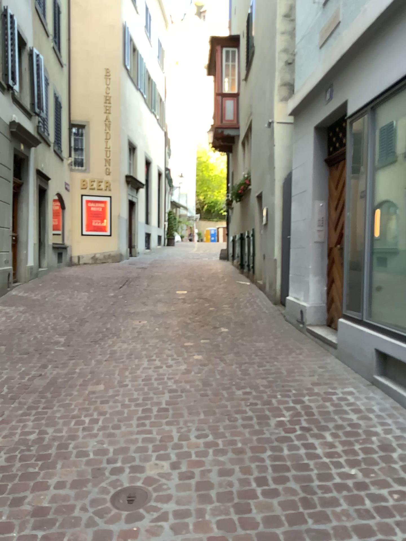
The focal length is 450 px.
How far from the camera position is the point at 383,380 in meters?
3.49

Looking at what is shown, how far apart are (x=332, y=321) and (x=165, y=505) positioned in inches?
125

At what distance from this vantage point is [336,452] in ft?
8.28

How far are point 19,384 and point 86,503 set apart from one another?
6.05 ft

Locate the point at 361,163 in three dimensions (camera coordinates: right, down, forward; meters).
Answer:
(1.39, -0.89, 3.89)

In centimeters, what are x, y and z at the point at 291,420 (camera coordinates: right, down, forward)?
(59, 102, 294)

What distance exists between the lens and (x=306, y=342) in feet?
16.1

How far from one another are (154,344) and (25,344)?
138cm

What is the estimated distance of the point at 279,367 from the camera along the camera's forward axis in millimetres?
4016

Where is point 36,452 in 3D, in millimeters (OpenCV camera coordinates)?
(-975, 1102, 2627)

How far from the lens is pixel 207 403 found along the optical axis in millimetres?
3264

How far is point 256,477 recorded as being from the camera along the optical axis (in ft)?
7.58

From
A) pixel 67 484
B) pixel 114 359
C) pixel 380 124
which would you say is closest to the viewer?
pixel 67 484

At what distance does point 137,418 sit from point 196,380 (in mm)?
821

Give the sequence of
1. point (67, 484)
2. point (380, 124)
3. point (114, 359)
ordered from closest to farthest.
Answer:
point (67, 484) → point (380, 124) → point (114, 359)

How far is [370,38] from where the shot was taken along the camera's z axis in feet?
12.3

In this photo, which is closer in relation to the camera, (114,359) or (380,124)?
(380,124)

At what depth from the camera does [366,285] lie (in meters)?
3.85

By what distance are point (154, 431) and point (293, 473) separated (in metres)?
0.94

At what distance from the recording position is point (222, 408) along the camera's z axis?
10.4 feet

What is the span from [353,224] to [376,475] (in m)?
2.32
